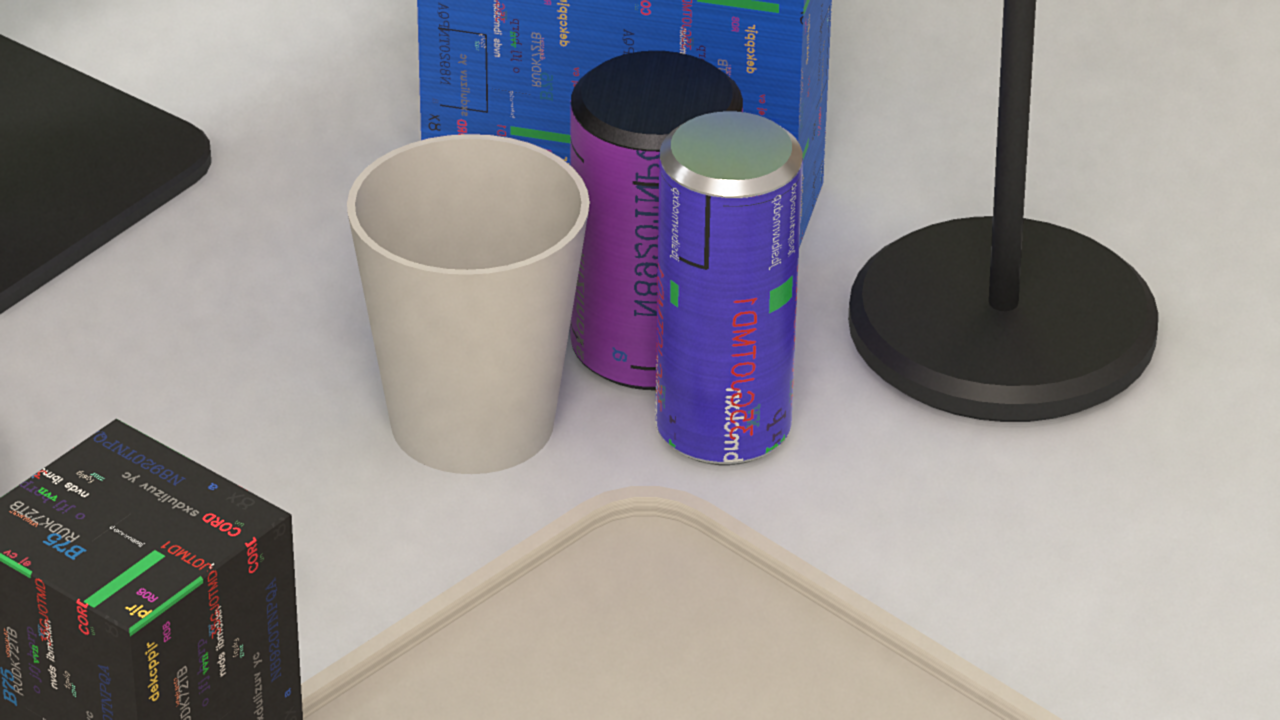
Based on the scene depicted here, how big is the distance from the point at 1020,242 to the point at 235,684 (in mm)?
478

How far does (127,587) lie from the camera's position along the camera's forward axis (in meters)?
1.152

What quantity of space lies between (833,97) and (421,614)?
0.394 m

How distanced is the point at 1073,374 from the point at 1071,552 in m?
0.088

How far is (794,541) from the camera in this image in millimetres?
1500

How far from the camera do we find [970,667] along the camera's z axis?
1.426 metres

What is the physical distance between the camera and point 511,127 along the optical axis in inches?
64.22

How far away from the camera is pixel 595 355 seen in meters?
1.568

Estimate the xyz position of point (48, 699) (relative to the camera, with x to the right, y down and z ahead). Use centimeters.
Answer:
(-17.6, 10.1, 118.5)

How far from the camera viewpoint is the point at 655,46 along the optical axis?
159.0cm

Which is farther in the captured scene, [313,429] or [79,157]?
[79,157]

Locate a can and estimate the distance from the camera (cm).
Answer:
(727, 286), 147.8 cm

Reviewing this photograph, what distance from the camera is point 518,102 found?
5.324ft

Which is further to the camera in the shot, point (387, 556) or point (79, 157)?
point (79, 157)

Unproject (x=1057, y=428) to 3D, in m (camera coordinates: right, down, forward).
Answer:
(0.163, 0.027, 1.556)

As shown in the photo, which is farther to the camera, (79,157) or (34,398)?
(79,157)

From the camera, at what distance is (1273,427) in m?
1.558

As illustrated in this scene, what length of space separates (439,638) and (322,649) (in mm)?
43
